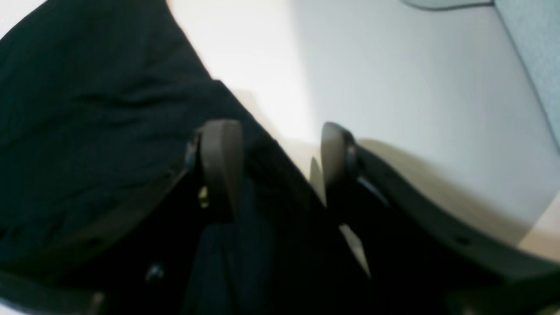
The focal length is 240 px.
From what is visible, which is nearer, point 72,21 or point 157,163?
point 157,163

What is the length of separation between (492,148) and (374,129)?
0.06 m

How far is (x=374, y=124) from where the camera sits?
0.14m

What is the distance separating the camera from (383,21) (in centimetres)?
15.6

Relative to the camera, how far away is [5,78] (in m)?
0.15

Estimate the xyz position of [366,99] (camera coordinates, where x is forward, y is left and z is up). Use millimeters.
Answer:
(141, -51, 34)

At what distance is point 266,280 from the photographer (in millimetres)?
109

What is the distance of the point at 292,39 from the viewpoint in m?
0.16

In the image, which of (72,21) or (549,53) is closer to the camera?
(549,53)

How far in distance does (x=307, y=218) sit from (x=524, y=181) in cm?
11.6

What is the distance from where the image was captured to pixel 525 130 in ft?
0.43

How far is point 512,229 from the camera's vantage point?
11.6 centimetres

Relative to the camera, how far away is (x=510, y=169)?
4.90 inches

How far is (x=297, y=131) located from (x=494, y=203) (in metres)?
0.11

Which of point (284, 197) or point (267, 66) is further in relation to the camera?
point (267, 66)

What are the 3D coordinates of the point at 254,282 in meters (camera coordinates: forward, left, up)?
(0.112, 0.012, -0.058)

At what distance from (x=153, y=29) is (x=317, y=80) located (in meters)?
0.12

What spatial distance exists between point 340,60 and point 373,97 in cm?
3.2

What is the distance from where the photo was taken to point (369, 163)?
0.275 ft

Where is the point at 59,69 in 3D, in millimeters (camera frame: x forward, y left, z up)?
(156, 146, 58)

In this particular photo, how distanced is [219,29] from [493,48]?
174 millimetres
